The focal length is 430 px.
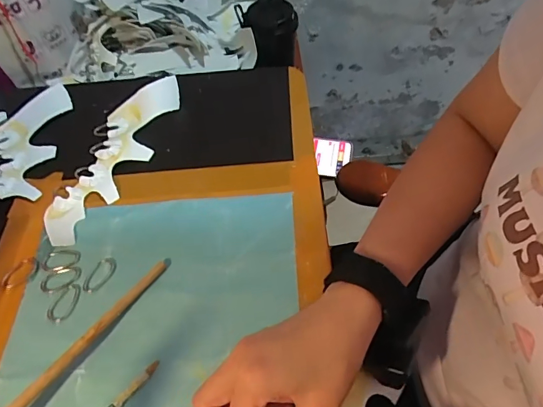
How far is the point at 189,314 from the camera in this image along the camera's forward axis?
36.3 cm

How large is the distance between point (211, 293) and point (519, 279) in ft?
0.789

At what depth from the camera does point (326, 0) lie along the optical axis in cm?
92.0

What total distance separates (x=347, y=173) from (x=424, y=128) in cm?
80.0

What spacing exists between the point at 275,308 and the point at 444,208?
161 millimetres

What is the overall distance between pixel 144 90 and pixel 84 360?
304mm

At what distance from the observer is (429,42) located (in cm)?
99.0

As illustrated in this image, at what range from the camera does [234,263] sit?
39.6 centimetres

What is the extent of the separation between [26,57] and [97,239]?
1.637 feet

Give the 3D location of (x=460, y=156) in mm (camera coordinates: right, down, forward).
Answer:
(147, -36, 329)

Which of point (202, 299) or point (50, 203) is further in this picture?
point (50, 203)

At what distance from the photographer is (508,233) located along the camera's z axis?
0.792 feet

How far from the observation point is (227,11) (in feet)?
2.620

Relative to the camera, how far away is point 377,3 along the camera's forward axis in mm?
966

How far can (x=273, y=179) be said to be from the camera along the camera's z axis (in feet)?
1.458

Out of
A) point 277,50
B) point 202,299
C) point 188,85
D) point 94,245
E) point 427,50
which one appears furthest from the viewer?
point 427,50

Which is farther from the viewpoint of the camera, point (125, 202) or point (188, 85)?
point (188, 85)

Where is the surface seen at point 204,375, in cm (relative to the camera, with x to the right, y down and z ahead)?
(-5.2, 13.5, 33.5)

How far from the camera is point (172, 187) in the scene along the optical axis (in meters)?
0.446

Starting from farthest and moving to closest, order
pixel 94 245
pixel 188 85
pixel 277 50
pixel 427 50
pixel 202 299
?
pixel 427 50
pixel 277 50
pixel 188 85
pixel 94 245
pixel 202 299

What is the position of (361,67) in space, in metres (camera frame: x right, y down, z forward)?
(0.242, -0.364, 1.136)

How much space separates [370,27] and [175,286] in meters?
0.900
